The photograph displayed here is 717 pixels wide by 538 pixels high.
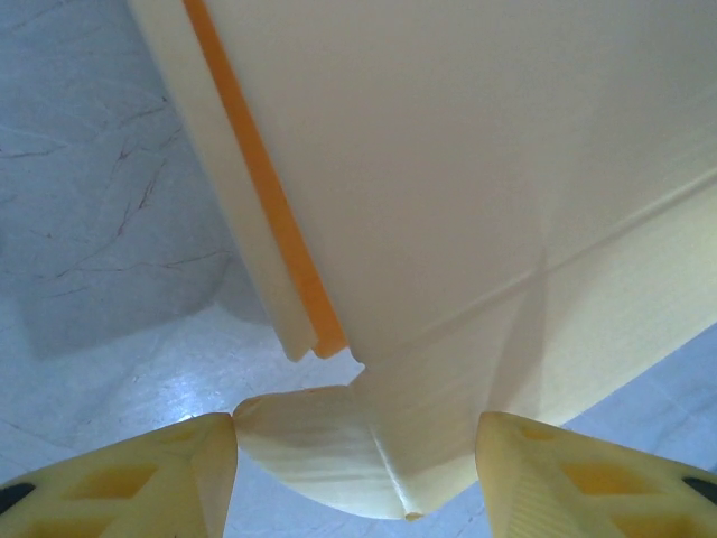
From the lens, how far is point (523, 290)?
0.316 feet

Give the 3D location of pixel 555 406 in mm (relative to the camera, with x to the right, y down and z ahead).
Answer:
(50, 33, 107)

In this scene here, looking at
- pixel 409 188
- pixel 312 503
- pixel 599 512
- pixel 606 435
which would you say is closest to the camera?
pixel 599 512

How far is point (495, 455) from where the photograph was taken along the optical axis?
82 millimetres

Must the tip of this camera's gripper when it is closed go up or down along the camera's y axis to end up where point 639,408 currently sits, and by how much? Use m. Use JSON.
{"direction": "down", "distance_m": 0.031}

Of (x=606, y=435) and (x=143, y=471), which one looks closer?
(x=143, y=471)

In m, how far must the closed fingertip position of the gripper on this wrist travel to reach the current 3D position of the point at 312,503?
0.075

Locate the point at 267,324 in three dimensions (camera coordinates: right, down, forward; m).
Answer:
(-0.025, 0.016, 0.129)

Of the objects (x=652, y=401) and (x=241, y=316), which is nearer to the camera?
(x=241, y=316)

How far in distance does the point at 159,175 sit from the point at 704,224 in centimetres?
14.2

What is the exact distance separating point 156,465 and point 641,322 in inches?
4.58

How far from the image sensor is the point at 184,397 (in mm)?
125

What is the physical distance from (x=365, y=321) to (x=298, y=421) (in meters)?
0.023

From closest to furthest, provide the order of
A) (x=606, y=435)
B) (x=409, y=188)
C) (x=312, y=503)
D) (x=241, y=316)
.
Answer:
(x=409, y=188), (x=241, y=316), (x=312, y=503), (x=606, y=435)

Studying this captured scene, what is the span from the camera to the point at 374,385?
8.5 cm

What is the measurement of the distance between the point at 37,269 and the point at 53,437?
4.5 centimetres

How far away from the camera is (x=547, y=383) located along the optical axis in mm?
104

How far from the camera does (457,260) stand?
0.090 meters

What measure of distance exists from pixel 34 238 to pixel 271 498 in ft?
0.343

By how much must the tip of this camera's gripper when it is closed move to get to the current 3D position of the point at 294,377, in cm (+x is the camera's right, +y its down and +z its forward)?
(-1.9, -0.2, 4.4)

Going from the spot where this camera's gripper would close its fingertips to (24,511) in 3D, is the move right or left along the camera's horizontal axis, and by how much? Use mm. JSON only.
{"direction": "left", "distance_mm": 44}

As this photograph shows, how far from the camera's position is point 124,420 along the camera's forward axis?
0.120 m

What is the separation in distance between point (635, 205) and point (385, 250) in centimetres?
6.7

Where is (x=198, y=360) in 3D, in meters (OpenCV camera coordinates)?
(-0.043, 0.025, 0.124)

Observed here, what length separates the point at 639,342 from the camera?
114mm

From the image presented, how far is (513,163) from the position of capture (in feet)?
0.301

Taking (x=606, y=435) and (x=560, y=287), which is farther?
(x=606, y=435)
